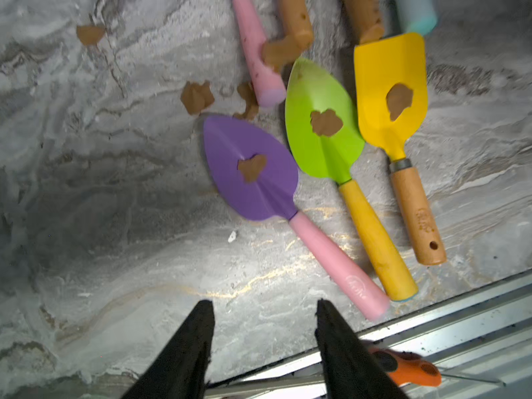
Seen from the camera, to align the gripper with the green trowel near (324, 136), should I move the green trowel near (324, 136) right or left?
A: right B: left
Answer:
B
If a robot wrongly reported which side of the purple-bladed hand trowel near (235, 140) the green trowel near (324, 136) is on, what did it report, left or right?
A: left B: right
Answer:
A
